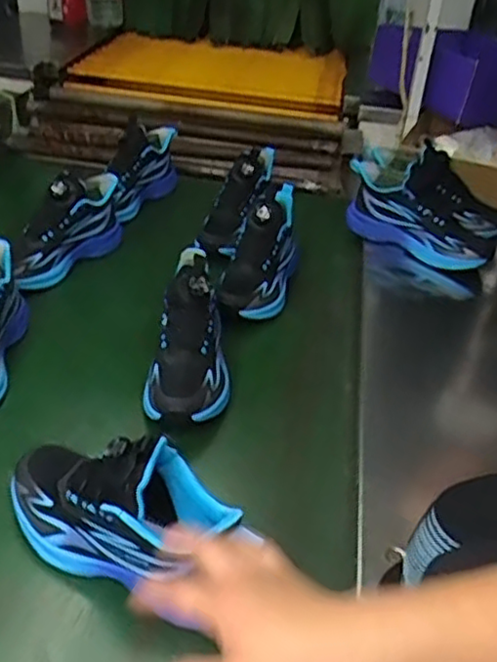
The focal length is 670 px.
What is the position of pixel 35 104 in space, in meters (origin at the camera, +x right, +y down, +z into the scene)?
(-0.453, -0.481, 1.401)

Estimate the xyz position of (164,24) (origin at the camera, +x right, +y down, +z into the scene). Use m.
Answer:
(-0.216, -0.786, 1.679)

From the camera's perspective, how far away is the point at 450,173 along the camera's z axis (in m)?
1.05

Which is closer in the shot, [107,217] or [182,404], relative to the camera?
[182,404]

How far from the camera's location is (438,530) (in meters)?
0.48

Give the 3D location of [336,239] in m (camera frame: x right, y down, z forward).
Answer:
(0.136, -0.142, 1.031)

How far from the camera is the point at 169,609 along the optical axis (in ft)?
1.29

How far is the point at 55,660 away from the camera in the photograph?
54.1 cm

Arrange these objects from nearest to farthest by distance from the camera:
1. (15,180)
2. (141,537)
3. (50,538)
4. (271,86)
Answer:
(141,537) < (50,538) < (15,180) < (271,86)

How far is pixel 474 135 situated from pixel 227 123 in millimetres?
510

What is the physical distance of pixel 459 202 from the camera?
41.35 inches

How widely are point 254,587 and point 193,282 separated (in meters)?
0.42

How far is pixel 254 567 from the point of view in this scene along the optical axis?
0.41m

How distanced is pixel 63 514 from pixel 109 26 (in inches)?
53.74

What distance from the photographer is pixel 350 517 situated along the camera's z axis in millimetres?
697

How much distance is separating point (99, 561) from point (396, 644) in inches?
11.98

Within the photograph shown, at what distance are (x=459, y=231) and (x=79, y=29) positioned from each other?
3.561ft

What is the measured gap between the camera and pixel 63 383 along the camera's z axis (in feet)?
2.73

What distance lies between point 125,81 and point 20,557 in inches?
45.02

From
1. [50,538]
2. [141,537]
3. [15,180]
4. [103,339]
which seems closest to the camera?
[141,537]

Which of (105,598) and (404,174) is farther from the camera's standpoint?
(404,174)

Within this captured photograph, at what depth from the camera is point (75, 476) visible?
0.59 meters

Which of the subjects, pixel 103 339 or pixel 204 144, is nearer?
pixel 103 339
